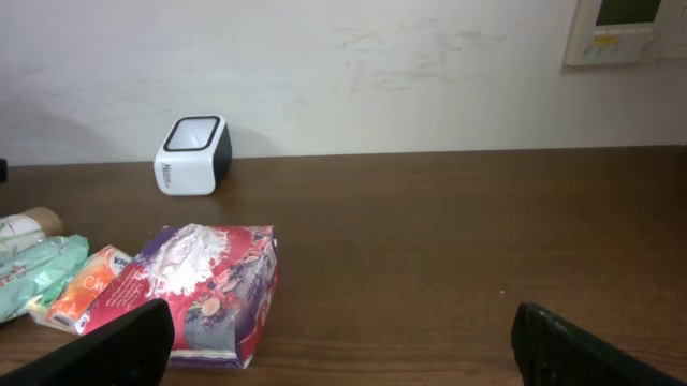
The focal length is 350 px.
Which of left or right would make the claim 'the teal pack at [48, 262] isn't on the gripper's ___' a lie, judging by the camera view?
left
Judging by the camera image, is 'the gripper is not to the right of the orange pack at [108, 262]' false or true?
false
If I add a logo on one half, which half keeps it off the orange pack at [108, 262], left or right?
right
